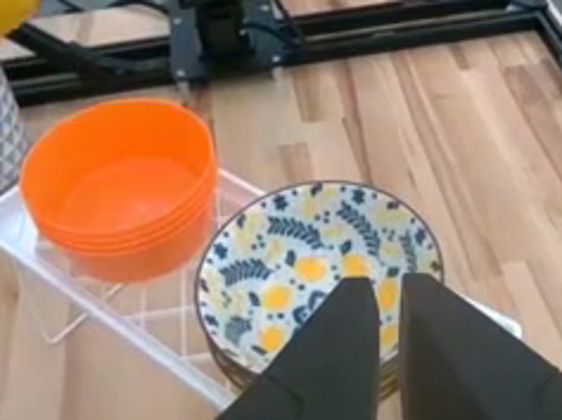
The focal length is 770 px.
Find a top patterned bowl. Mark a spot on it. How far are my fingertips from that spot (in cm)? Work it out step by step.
Where the fingertips would meet: at (389, 307), depth ~ 10.9 cm
Top patterned bowl: at (318, 233), depth ~ 43.2 cm
Ahead = object depth - fingertip depth = 43.2 - 10.9 = 32.3 cm
Right of the fingertips ~ -0.8 cm
Down from the fingertips ~ 1.4 cm
Straight-line distance = sqrt(ahead**2 + right**2 + down**2) = sqrt(32.3**2 + (-0.8)**2 + 1.4**2) = 32.3 cm
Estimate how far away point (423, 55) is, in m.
0.882
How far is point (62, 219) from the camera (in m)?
0.488
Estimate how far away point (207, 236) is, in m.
0.491
